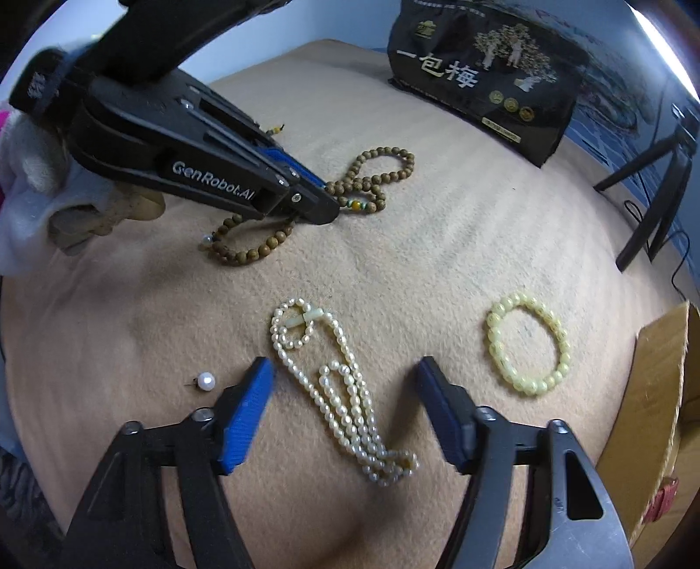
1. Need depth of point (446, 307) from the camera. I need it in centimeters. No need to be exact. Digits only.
13
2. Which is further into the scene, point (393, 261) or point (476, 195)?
point (476, 195)
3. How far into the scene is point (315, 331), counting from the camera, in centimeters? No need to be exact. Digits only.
12
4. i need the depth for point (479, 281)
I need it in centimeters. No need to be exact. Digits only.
14
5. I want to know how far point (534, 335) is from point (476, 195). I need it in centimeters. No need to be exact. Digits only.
11
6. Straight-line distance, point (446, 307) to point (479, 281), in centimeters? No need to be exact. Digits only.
3
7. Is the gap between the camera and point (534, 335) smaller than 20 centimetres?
yes
